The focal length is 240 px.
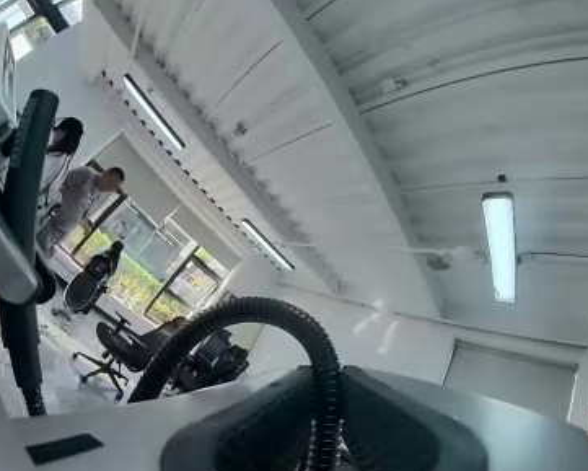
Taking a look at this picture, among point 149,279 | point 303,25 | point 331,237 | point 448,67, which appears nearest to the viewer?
point 448,67

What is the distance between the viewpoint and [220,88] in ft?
7.420

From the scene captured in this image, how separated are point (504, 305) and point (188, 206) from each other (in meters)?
5.365

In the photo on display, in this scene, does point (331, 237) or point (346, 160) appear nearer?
point (346, 160)

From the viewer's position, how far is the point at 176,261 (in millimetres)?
4702

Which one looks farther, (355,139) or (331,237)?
(331,237)

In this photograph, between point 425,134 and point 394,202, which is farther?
point 394,202

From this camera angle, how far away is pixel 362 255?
120.35 inches

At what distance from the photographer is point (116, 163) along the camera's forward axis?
13.137ft

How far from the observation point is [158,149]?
4.168 meters

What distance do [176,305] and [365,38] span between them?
5.114m

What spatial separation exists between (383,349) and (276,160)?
9.455 ft

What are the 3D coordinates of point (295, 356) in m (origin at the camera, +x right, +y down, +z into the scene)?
(-0.009, 2.056, 3.921)

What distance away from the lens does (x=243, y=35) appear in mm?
1649

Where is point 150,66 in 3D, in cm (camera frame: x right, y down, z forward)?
(-169.3, -194.0, 238.8)

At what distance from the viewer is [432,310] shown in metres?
2.731

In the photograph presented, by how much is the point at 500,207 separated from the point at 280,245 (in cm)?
348.6

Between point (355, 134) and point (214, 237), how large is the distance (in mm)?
4199

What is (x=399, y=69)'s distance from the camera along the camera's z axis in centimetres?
123.0

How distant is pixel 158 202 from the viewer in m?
4.503

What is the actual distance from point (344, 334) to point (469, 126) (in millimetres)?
3391

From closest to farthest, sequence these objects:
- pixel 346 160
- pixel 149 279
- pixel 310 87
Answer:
pixel 310 87 < pixel 346 160 < pixel 149 279

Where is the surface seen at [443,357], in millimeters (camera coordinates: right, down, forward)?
(1863, 1551, 2526)
